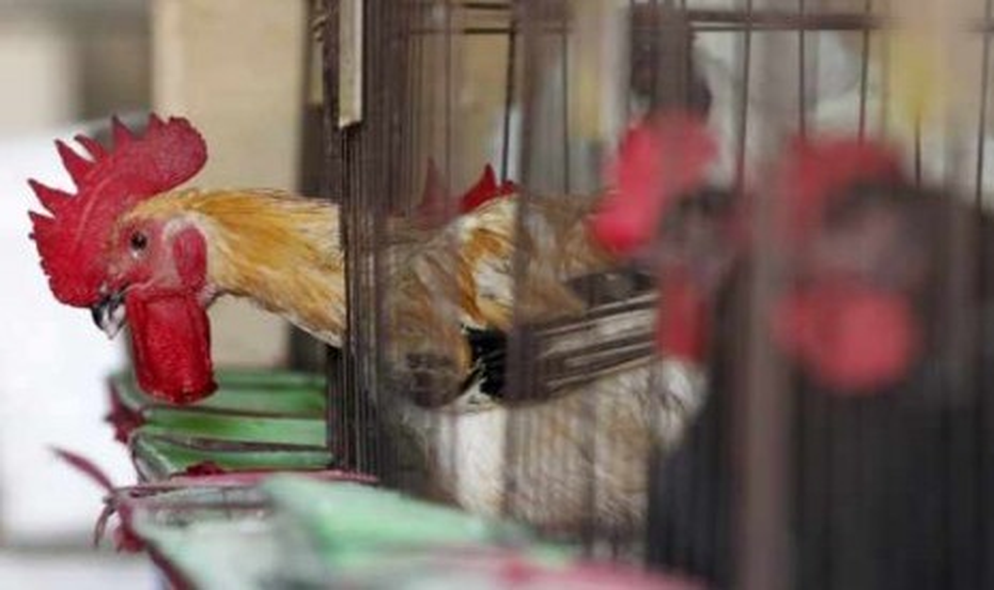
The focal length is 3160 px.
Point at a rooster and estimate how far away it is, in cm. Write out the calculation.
Position in the image: (302, 285)
Edge pixels: (33, 182), (680, 420)
Size in pixels = sqrt((680 - 33)^2 + (420 - 182)^2) = 689 px
True size: about 35.0 cm
Depth = focal length * true size / size in pixels = 3160 * 35.0 / 689 = 160.5 cm
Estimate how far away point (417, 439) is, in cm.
144.0
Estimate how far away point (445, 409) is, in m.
1.425
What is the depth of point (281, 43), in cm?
203.3
